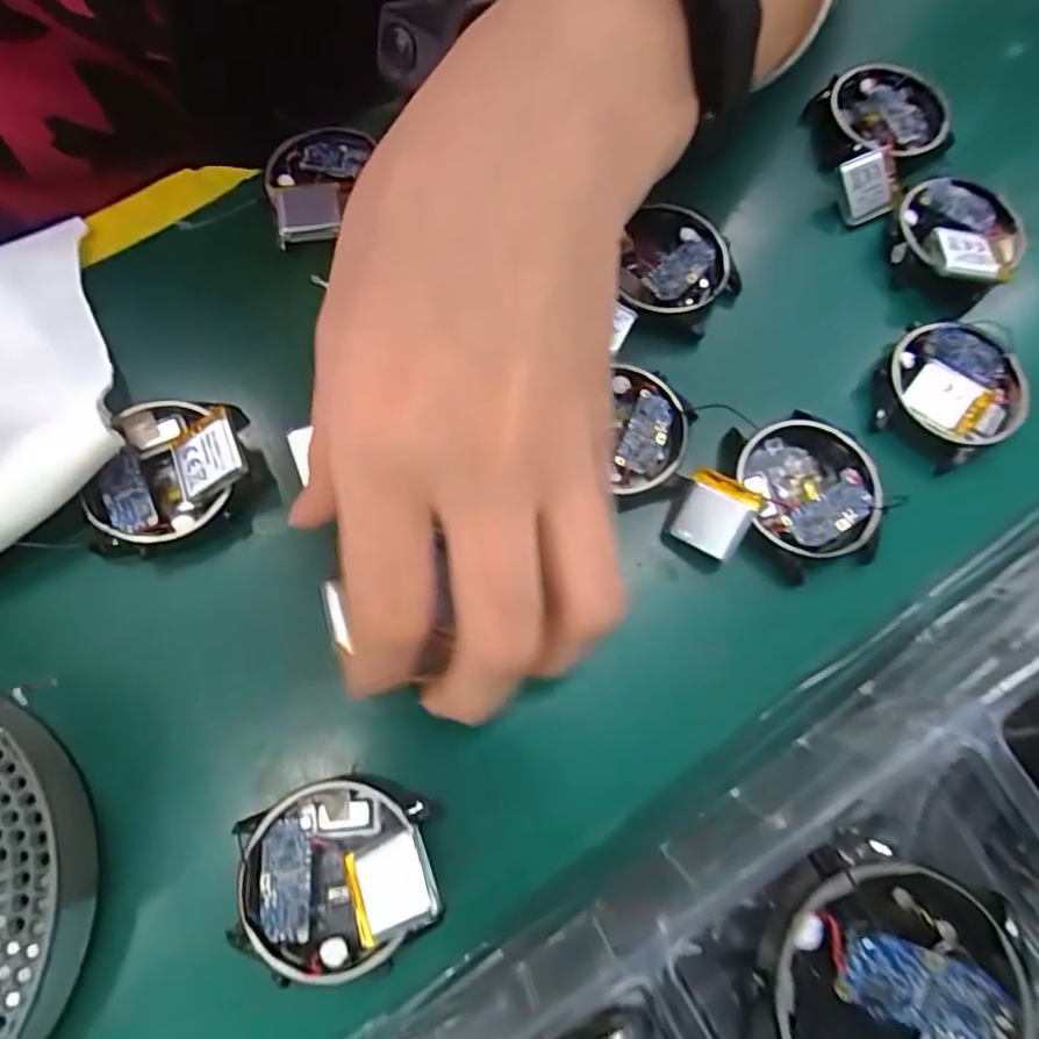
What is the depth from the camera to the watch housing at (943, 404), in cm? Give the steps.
Edges: (872, 398), (1030, 398)
True span across the line of sight ~ 5.3 cm
Span in the image = 1030 - 872 = 158 px
Focal length ~ 660 px
Distance = focal length * true span / span in the image = 660 * 5.3 / 158 = 22.1 cm
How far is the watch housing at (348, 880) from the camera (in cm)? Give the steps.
Edges: (236, 894), (440, 894)
True span across the line of sight ~ 5.1 cm
Span in the image = 440 - 236 = 204 px
Distance = focal length * true span / span in the image = 660 * 5.1 / 204 = 16.5 cm
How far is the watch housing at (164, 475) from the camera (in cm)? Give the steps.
Edges: (96, 474), (247, 474)
True span across the line of sight ~ 4.5 cm
Span in the image = 247 - 96 = 151 px
Distance = focal length * true span / span in the image = 660 * 4.5 / 151 = 19.7 cm
